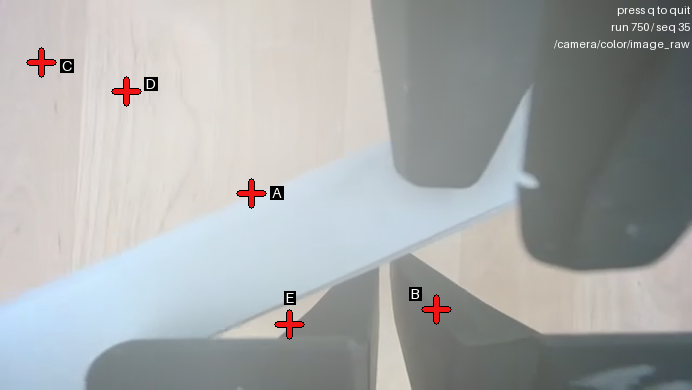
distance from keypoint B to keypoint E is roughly 7.1 cm
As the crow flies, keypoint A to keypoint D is 5.6 cm.
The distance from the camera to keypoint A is 12.3 cm.
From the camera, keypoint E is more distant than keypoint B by 5.5 cm.
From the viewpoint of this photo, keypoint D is 12.0 cm away.
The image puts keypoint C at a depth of 11.9 cm.
